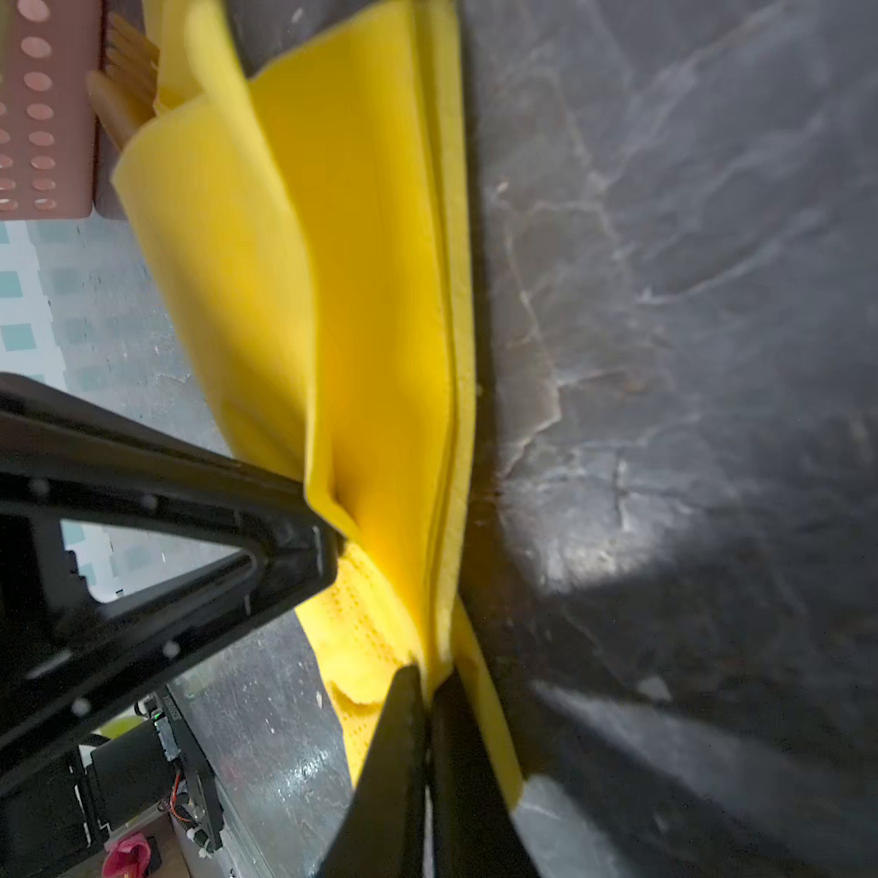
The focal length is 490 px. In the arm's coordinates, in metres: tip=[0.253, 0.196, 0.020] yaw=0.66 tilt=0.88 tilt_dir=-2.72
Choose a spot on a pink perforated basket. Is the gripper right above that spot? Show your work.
Pink perforated basket: at (25, 175)
Going straight down, the gripper lands at: (461, 674)
Offset right in the image ≈ -0.248 m
Offset up in the image ≈ 0.113 m
Image right, in the arm's axes = (cos(yaw), sin(yaw)) = (cos(0.66), sin(0.66)) = (0.790, 0.613)
Image up, in the arm's axes = (-sin(yaw), cos(yaw)) = (-0.613, 0.790)
Move = offset right × image right + offset up × image up = -0.248 × (0.790, 0.613) + 0.113 × (-0.613, 0.790) = (-0.265, -0.063) m
Target = tip + move = (0.253, 0.196) + (-0.265, -0.063) = (-0.012, 0.133) m
Distance to move = √((-0.265)² + (-0.063)²) = 0.272 m
Lined up (within 0.02 m)? 0.272 ≥ 0.02, so no
